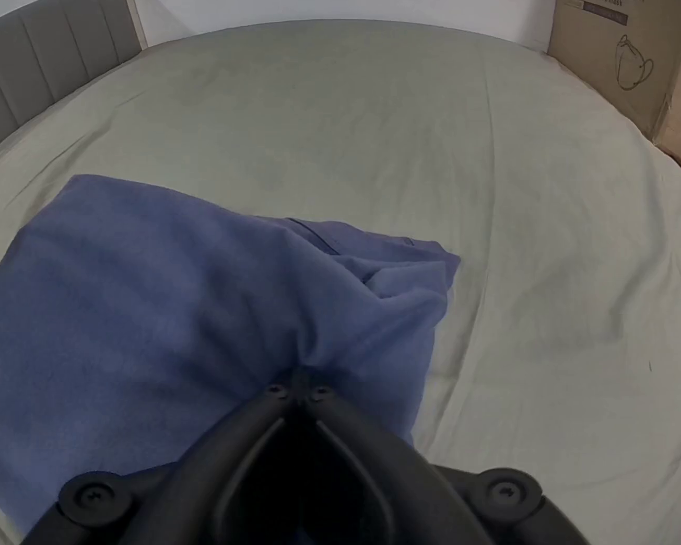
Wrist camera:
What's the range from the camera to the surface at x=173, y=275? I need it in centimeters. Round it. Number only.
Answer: 12
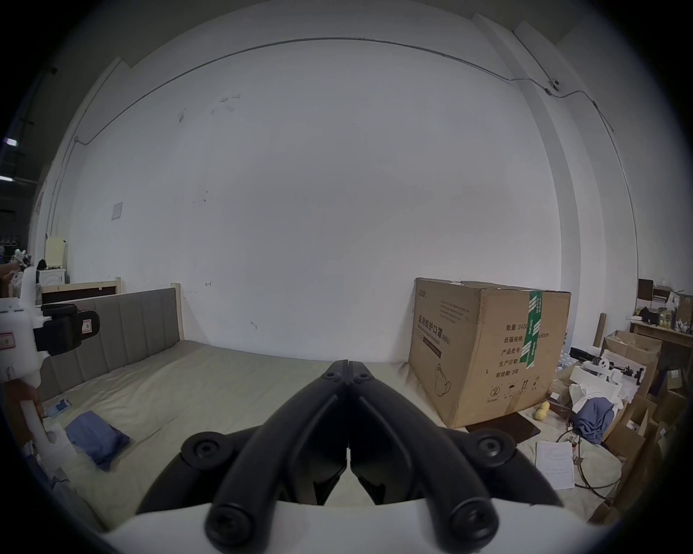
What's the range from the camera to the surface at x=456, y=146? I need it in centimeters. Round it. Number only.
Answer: 107
